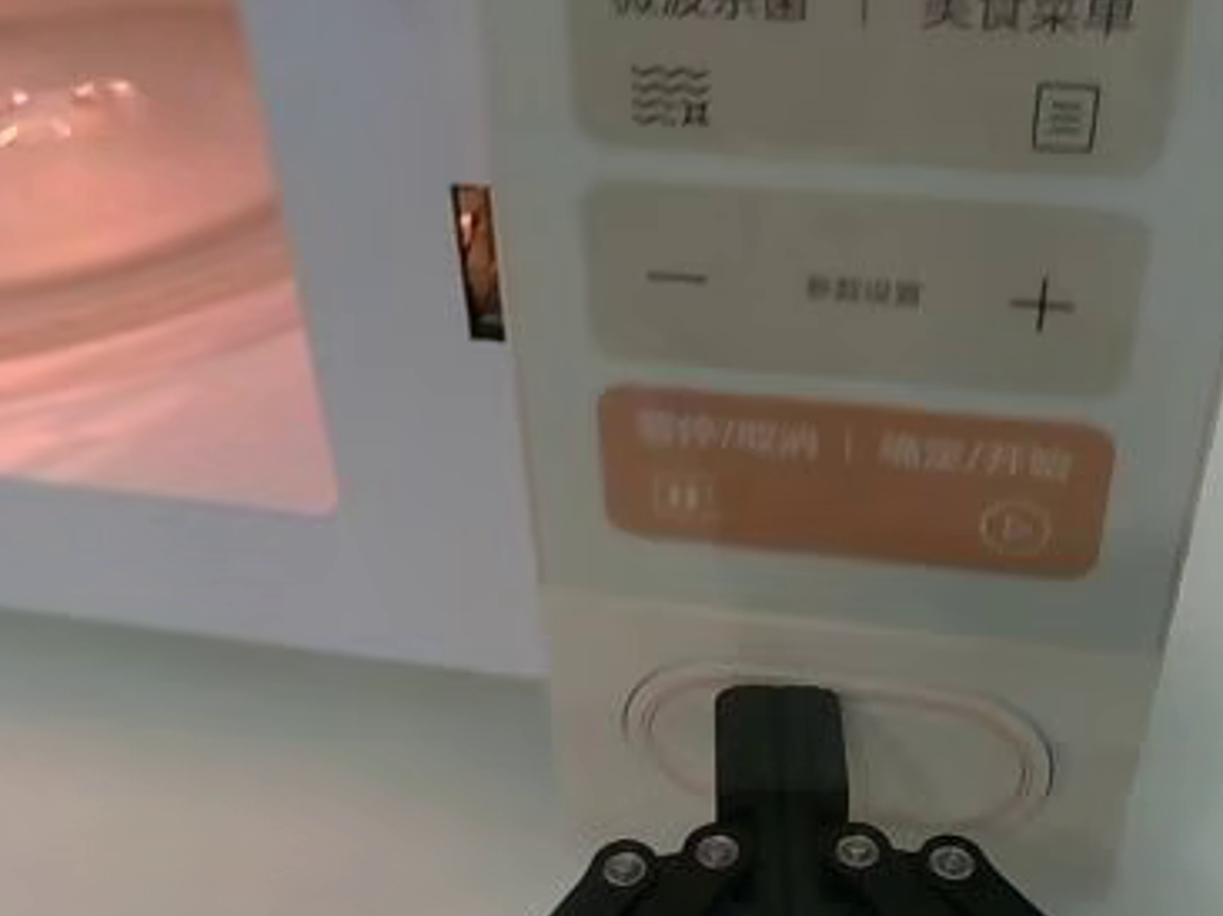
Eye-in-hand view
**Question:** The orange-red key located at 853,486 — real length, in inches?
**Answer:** about 2.4 in

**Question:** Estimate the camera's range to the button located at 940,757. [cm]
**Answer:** about 17.9 cm

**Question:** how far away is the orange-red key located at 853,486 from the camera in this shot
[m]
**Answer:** about 0.157 m

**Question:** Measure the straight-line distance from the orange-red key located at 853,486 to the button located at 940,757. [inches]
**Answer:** about 1.9 in

